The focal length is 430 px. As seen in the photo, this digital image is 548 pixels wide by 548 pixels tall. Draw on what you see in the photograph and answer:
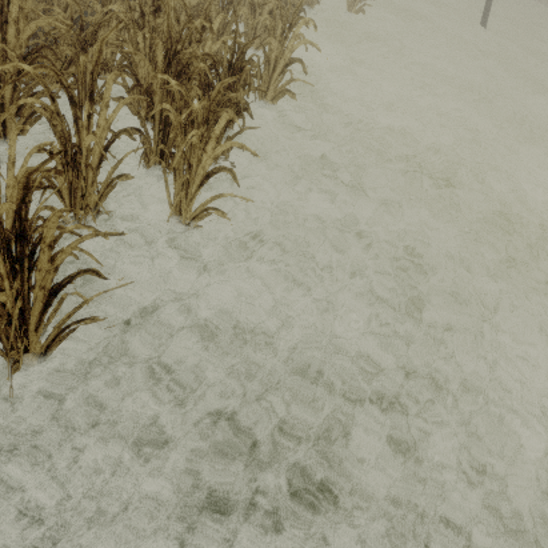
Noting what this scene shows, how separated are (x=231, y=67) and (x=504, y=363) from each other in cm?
437

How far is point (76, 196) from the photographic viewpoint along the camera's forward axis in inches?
147

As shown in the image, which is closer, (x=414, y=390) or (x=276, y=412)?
(x=276, y=412)

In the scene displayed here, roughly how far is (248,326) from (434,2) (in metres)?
22.4

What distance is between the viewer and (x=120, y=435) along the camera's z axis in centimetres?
320

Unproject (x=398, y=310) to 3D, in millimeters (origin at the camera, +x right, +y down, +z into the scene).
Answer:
(1410, 392, 4716)

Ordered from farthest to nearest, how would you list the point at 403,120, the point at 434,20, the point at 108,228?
the point at 434,20 → the point at 403,120 → the point at 108,228

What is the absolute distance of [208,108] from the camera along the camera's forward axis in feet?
11.0

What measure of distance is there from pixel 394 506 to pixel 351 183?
4.17 m

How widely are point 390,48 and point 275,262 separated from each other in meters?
9.67

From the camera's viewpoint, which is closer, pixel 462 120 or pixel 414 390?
pixel 414 390

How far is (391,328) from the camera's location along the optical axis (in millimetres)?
4509

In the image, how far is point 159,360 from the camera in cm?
361

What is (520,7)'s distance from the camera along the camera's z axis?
29.9m

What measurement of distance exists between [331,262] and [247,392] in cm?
190

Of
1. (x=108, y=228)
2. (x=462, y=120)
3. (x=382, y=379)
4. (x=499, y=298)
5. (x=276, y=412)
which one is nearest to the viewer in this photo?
(x=276, y=412)

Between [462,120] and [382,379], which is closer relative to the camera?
[382,379]

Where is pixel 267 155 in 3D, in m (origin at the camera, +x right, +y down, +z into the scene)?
(-0.07, -1.69, 5.94)

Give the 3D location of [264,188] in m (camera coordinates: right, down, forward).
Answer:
(-0.10, -1.11, 5.44)

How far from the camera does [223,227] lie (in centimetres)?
478

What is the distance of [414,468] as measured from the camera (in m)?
3.58

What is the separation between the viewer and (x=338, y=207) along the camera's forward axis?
5635mm

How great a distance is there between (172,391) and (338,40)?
390 inches
